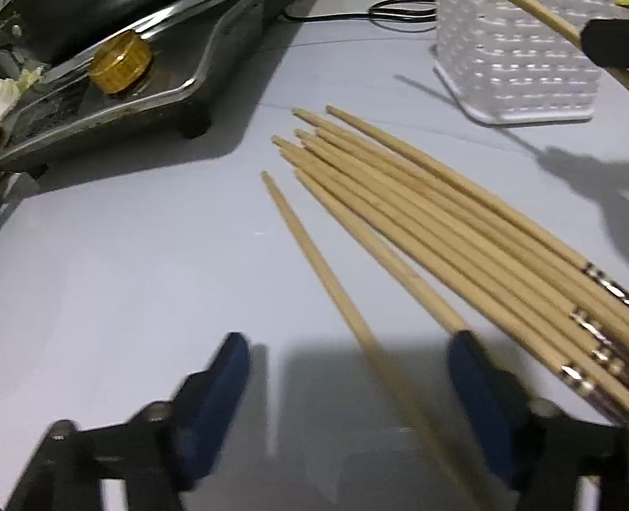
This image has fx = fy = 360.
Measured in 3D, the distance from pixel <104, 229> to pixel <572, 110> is thirty-two centimetres.
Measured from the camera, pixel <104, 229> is twenty-one centimetres away.
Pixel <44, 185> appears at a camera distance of twenty-nine centimetres.
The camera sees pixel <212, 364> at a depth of ten centimetres.
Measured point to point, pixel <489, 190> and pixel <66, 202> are thirty-one centimetres apart.
